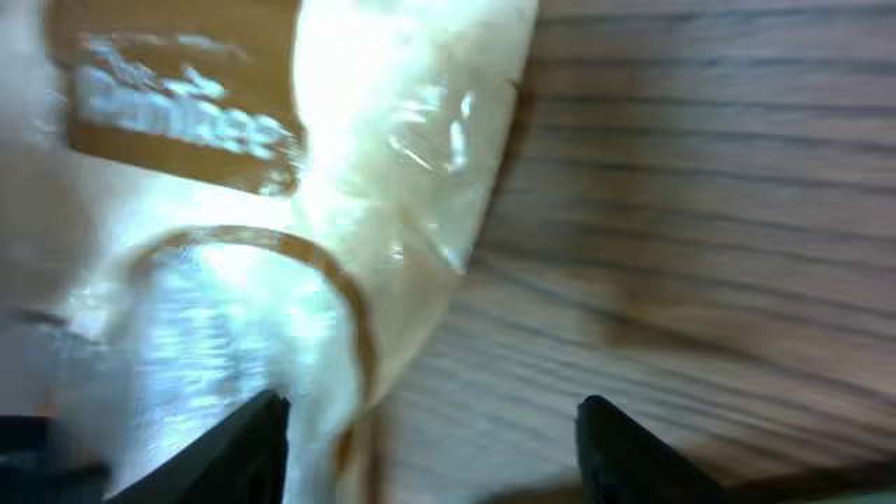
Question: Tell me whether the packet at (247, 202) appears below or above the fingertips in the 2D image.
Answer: above

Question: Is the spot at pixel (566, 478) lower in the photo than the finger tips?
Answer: yes

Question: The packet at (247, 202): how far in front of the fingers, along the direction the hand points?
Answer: 5.0 centimetres

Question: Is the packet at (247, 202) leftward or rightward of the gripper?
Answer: left

